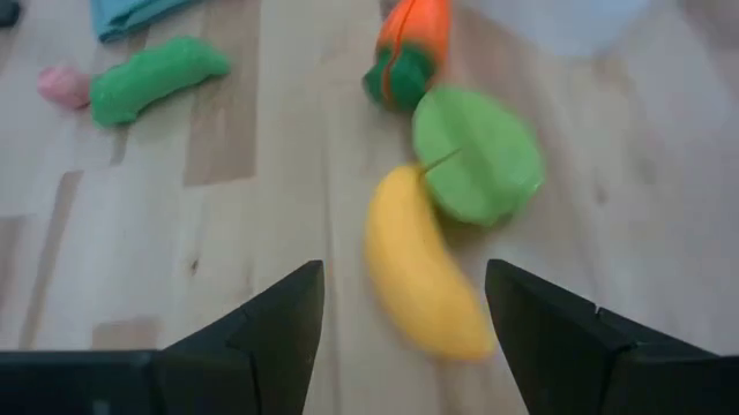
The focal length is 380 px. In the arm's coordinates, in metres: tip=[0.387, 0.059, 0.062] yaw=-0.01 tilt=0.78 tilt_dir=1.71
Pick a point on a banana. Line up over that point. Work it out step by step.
Banana: at (422, 277)
Going straight down, the gripper lands at: (414, 301)
Gap right in the picture ≈ 0.003 m
Gap up in the picture ≈ 0.010 m
Picture right, in the arm's axes = (cos(yaw), sin(yaw)) = (cos(-0.01), sin(-0.01)) = (1.000, -0.010)
Picture up, in the arm's axes = (-sin(yaw), cos(yaw)) = (0.010, 1.000)
Move = gap right × picture right + gap up × picture up = 0.003 × (1.000, -0.010) + 0.010 × (0.010, 1.000) = (0.003, 0.010) m
Target = tip + move = (0.387, 0.059) + (0.003, 0.010) = (0.390, 0.069) m
Distance to move = √(0.003² + 0.010²) = 0.010 m
Lined up already (within 0.02 m)? 0.010 < 0.02, so yes
